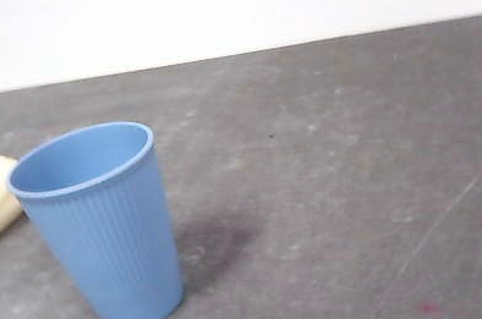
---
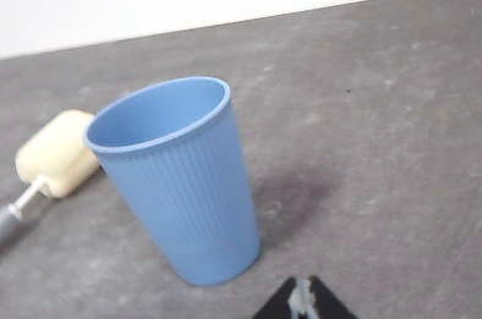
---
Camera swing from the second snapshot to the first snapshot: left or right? right
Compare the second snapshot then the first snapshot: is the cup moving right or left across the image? left
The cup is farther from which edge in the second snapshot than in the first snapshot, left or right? left
